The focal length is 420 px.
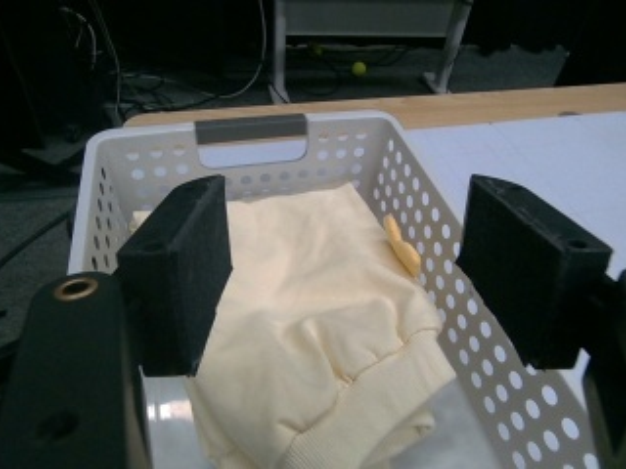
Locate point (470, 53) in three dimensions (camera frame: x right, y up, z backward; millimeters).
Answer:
(823, 945, -2180)

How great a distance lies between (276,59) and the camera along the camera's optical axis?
1.571 meters

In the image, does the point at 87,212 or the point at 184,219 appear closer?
the point at 184,219

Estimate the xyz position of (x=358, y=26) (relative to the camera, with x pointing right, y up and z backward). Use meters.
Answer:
(0.179, 0.808, -1.631)

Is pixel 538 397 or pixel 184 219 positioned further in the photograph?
pixel 538 397

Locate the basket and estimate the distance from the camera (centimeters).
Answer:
(419, 184), 27.6 centimeters

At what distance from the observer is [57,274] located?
1.072m

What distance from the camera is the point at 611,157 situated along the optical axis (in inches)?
17.44

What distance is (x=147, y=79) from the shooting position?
1740 millimetres

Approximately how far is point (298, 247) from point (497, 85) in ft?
6.651

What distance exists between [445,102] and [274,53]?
1192 mm

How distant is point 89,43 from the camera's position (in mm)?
1533

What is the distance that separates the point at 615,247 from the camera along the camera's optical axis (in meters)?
0.352

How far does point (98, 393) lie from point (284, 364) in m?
0.156

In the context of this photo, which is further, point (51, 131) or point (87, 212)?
point (51, 131)

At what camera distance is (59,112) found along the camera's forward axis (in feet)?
4.378

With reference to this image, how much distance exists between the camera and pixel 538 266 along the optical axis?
0.082 metres

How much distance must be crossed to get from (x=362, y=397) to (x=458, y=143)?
1.054 feet
